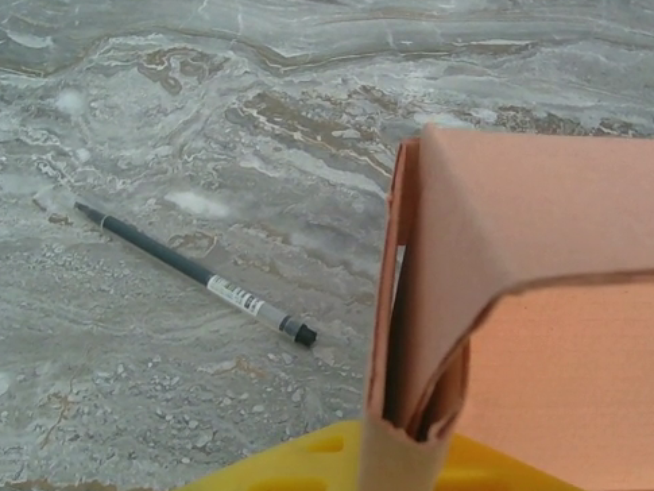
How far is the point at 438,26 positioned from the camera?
399mm

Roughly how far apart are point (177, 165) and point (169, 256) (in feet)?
0.21

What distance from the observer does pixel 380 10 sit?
0.41 meters

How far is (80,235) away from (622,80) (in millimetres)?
372

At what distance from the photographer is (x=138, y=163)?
28.7 centimetres

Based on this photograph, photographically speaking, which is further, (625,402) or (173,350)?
(173,350)

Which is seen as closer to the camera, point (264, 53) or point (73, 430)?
point (73, 430)

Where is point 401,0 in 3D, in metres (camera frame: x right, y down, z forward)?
(0.059, -0.195, 0.418)

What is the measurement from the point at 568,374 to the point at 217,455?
0.14m

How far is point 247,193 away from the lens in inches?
10.97

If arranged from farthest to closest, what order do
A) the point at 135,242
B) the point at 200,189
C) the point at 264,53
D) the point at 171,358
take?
the point at 264,53, the point at 200,189, the point at 135,242, the point at 171,358

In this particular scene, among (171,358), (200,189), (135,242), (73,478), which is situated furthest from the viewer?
(200,189)

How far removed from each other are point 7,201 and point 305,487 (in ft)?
0.83

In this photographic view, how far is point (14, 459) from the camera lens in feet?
0.63

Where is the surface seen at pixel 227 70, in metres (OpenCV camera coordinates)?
(-0.063, -0.111, 0.343)

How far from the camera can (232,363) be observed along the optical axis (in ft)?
0.72

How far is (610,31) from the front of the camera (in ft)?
1.37

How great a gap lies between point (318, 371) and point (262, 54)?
0.754 feet

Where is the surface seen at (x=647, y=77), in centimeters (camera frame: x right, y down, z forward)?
(24.1, -12.7, 37.8)

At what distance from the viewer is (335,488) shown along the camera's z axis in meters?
0.07

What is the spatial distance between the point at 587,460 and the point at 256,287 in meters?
0.16

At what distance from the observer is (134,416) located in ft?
0.67

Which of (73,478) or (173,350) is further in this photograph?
(173,350)
